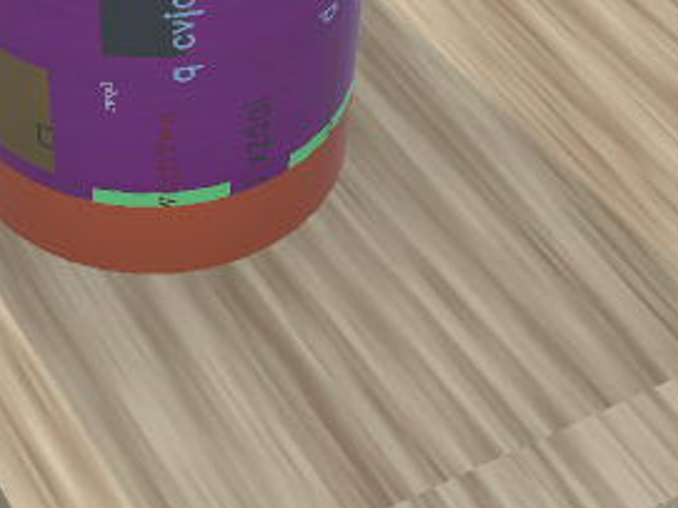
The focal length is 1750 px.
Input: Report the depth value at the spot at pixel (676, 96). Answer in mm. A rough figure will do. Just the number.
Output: 300
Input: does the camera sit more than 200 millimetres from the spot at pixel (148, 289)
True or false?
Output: True
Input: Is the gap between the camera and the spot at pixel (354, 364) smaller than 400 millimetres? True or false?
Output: True
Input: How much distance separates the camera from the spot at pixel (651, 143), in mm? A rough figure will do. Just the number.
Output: 292
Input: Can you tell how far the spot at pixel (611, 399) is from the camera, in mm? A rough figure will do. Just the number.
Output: 257
